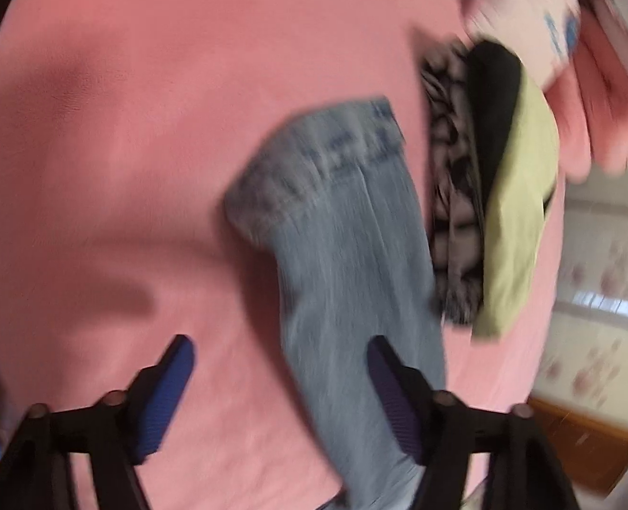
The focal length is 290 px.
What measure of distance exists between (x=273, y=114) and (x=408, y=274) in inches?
6.54

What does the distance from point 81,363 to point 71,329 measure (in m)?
0.021

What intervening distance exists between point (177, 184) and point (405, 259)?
18.3 centimetres

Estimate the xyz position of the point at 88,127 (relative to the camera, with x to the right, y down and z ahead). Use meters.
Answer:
(-0.113, -0.068, 0.107)

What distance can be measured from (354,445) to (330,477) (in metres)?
0.062

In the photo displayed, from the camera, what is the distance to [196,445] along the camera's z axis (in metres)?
0.162

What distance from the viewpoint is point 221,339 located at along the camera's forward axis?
6.55 inches

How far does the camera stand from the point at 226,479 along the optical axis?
0.177 m

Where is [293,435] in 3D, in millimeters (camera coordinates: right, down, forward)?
(-14, 146, 207)

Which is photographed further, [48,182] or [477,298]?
[477,298]

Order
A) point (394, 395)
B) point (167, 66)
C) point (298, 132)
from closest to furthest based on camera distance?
point (394, 395)
point (167, 66)
point (298, 132)

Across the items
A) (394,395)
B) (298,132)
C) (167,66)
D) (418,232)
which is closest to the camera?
(394,395)

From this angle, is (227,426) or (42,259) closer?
(42,259)

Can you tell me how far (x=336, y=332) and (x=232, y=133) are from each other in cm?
14.7

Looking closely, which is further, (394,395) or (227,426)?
(227,426)

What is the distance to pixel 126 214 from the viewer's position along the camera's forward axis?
127 mm

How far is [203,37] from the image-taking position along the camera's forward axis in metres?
0.134

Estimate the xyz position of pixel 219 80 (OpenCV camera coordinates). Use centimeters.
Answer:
(-5.3, -10.4, 14.5)

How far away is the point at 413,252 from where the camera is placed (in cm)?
24.5

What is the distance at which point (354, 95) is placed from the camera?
21.0 centimetres

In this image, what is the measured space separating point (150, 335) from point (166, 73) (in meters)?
0.150

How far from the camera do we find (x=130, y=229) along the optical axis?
129 millimetres

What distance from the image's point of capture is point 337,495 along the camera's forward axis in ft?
0.855
